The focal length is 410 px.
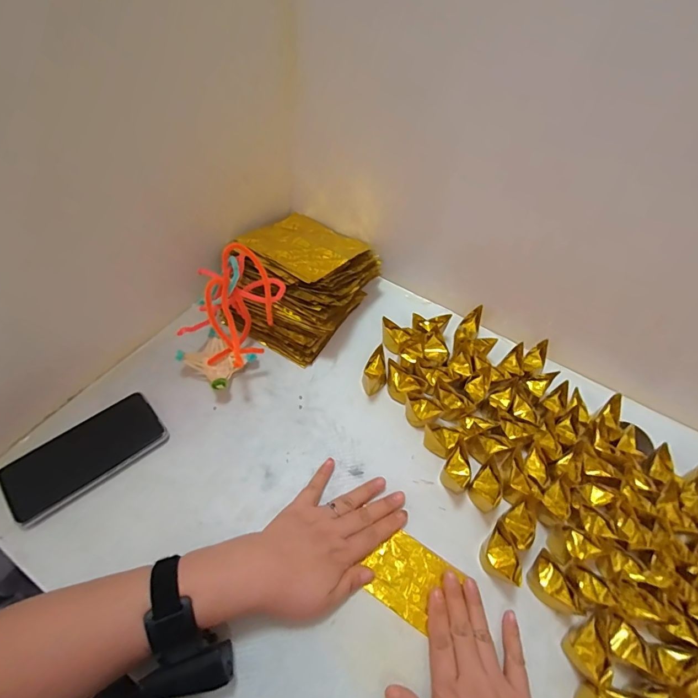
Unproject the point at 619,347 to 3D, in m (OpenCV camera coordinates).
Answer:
(0.422, -0.002, 0.636)

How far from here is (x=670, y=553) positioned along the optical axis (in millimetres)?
425

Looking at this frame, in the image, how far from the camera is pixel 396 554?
432 millimetres

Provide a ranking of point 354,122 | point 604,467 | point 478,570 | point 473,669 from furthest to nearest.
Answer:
1. point 354,122
2. point 604,467
3. point 478,570
4. point 473,669

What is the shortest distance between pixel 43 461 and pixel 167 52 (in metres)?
0.437

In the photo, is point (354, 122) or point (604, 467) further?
point (354, 122)

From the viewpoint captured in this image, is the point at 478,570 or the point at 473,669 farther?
the point at 478,570

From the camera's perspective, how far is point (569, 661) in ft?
1.261

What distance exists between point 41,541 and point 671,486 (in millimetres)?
677

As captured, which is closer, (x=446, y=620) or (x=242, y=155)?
(x=446, y=620)

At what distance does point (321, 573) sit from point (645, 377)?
54.8 cm

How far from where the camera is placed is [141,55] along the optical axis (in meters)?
0.366

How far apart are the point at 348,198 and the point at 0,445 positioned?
21.59 inches

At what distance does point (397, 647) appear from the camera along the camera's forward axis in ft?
1.269

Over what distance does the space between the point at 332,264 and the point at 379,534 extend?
1.123ft

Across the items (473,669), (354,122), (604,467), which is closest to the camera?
(473,669)

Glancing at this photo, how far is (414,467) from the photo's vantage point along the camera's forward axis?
1.602 ft

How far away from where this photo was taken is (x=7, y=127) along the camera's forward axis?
0.243 metres

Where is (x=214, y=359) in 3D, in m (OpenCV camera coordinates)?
(-0.179, 0.015, 0.551)

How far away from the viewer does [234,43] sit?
44.7cm

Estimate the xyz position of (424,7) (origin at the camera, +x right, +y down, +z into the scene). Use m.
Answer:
(0.099, -0.446, 0.540)

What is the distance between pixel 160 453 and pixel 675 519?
581 mm

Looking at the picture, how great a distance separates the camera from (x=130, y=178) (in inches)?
15.27
